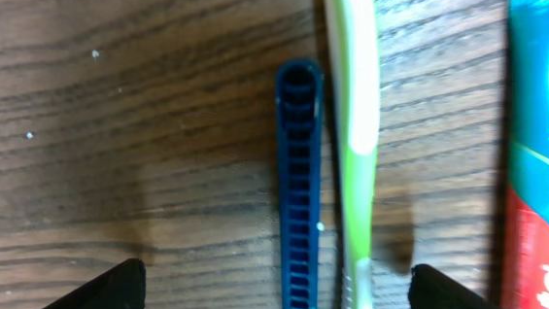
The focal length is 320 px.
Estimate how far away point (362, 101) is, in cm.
7.5
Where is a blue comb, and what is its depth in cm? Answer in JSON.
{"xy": [298, 192], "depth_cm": 8.6}
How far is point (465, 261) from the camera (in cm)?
9.9
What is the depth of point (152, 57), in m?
0.079
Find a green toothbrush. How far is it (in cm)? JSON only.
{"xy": [356, 133], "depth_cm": 7.8}
